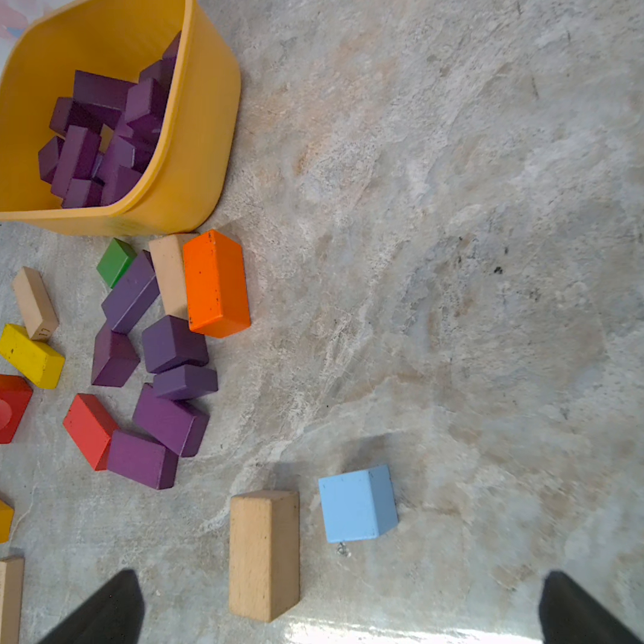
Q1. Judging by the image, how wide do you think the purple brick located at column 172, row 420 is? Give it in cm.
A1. 3.4 centimeters

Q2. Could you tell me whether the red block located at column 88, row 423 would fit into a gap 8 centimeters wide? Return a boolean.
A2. true

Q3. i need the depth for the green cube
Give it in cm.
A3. 36.4 centimeters

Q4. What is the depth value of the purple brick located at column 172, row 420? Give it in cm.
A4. 31.1 centimeters

